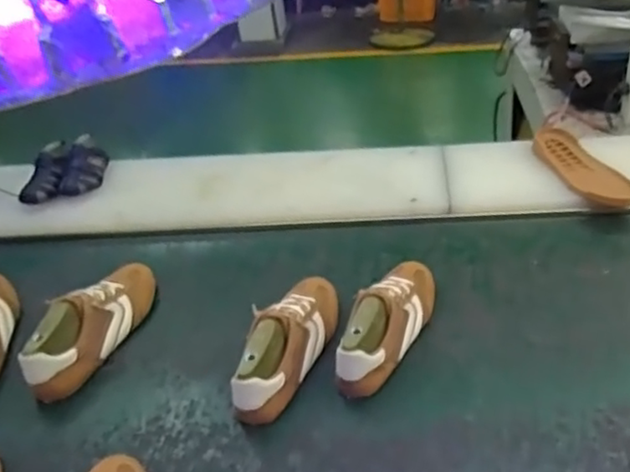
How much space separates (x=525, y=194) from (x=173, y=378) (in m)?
0.697

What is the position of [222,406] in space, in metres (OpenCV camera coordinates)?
(-0.124, 0.237, 0.898)

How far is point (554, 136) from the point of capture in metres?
1.277

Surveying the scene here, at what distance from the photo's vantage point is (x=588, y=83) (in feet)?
4.678

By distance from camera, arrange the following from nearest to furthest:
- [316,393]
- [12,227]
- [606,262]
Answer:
[316,393] → [606,262] → [12,227]

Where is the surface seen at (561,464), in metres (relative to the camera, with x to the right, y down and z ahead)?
(0.303, 0.282, 0.731)

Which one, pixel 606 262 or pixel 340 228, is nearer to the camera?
pixel 606 262

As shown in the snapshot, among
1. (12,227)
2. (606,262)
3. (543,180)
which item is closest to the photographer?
(606,262)

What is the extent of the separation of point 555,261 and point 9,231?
104.4cm

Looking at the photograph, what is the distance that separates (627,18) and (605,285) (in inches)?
29.65

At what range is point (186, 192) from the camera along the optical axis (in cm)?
134.3

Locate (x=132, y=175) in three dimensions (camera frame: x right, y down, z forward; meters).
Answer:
(-0.364, -0.123, 1.372)

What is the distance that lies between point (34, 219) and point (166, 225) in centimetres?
24.4

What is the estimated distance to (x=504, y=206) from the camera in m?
1.157

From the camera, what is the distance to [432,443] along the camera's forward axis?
0.787 m

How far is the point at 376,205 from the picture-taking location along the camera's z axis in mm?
1251

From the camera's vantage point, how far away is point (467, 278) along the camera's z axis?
1.053 meters

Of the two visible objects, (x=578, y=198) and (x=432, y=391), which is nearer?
(x=432, y=391)

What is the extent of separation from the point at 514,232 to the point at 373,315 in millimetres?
394

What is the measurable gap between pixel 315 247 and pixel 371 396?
0.382 meters

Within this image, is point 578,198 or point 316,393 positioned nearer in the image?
point 316,393

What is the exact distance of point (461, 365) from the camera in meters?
0.895

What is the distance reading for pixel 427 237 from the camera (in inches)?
45.22
